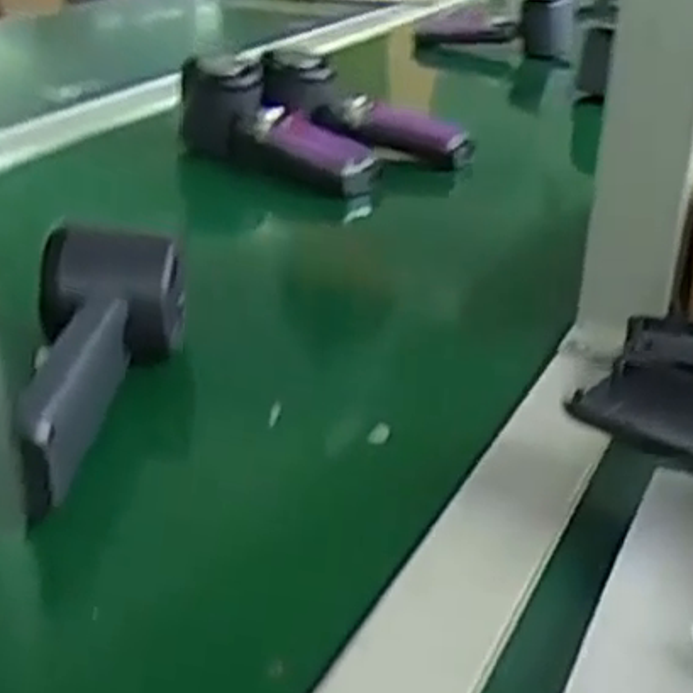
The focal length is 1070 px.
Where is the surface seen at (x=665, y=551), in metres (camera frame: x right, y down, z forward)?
(0.102, 0.065, 0.333)

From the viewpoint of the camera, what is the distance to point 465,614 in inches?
12.64

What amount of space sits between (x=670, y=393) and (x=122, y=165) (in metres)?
0.482

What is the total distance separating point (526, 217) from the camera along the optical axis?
124.2 cm

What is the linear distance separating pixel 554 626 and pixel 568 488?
76 mm

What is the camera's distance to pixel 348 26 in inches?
48.51

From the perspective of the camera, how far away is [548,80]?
42.53 inches

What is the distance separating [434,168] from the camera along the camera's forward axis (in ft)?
2.451

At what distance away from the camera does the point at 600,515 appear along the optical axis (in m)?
0.381

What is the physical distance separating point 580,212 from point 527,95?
0.695 ft

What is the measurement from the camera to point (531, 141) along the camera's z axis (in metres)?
1.161

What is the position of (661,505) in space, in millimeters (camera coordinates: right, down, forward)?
(107, 54, 355)

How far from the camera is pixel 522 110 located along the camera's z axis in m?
1.114

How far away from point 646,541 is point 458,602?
2.56 inches

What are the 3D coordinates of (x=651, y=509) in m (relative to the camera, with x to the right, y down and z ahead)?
(0.103, 0.055, 0.353)

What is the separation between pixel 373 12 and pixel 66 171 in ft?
2.138

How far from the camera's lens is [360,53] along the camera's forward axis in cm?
111.6
